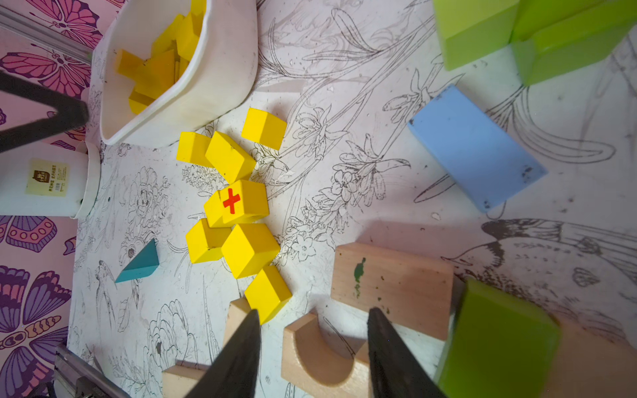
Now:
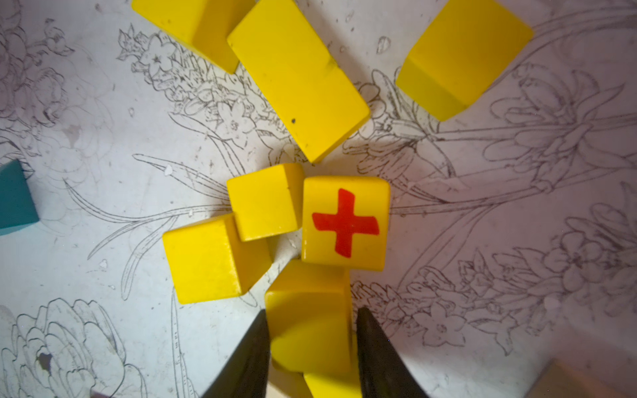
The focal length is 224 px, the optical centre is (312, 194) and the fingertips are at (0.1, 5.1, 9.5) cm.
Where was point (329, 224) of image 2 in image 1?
[227, 203]
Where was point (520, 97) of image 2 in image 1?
[300, 127]
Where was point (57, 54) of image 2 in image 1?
[165, 188]
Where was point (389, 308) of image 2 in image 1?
[282, 247]
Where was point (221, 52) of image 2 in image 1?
[204, 161]
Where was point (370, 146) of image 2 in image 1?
[259, 172]
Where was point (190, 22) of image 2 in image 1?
[190, 155]
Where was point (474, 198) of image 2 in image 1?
[298, 175]
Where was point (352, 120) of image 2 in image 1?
[240, 164]
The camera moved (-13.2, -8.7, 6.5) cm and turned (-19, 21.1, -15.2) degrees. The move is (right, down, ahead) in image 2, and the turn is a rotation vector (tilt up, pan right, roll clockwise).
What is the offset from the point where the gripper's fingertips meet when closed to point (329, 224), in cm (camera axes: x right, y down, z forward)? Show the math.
In image 1: (227, 203)
Lens distortion: small
Corrected for the turn = (227, 203) rotated by (19, -21.1, 15.2) degrees = (113, 74)
Parallax in x = 113 - 329 = -216 px
Pixels from centre = 113 - 312 = -199 px
Depth = (focal length × move right - pixels from centre × move ahead) / parallax = (224 × (-13.2) - (-199) × 6.5) / (-216) = (-2956.8 - (-1293.5)) / (-216) = -1663.3 / (-216) = 7.7 cm
Right of the camera = (x - centre x) × depth / focal length = (329 - 312) × 7.7 / 224 = 0.6 cm
Down from the camera = (y - centre y) × depth / focal length = (224 - 194) × 7.7 / 224 = 1.0 cm
Offset = (right, down, depth) - fingertips = (0.6, 1.0, 7.7) - (0.1, 5.1, 9.5) = (0.5, -4.1, -1.8) cm
If I closed now, would that point be between the fingertips? no
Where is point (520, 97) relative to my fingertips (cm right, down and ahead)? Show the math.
In image 1: (300, 127)
Lens distortion: small
Corrected for the turn = (300, 127) rotated by (19, -21.1, 15.2) degrees = (237, 9)
Parallax in x = 237 - 520 = -283 px
Pixels from centre = 237 - 312 = -75 px
Depth = (focal length × move right - pixels from centre × move ahead) / parallax = (224 × (-13.2) - (-75) × 6.5) / (-283) = (-2956.8 - (-487.5)) / (-283) = -2469.3 / (-283) = 8.7 cm
Right of the camera ≈ 8.1 cm
Down from the camera ≈ -3.5 cm
Offset = (right, down, depth) - fingertips = (8.1, -3.5, 8.7) - (0.1, 5.1, 9.5) = (8.0, -8.6, -0.8) cm
If I closed now, would that point be between the fingertips? no
